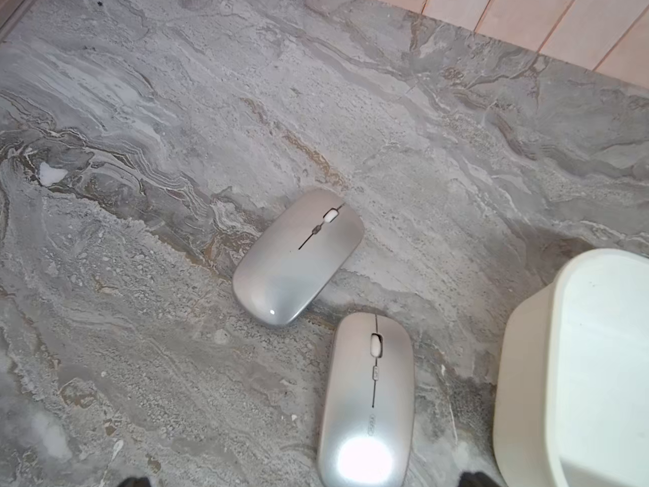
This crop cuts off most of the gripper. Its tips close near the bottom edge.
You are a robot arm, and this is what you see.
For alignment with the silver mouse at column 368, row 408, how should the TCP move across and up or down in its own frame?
38 mm right, then 60 mm down
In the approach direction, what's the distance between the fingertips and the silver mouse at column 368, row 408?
89 mm
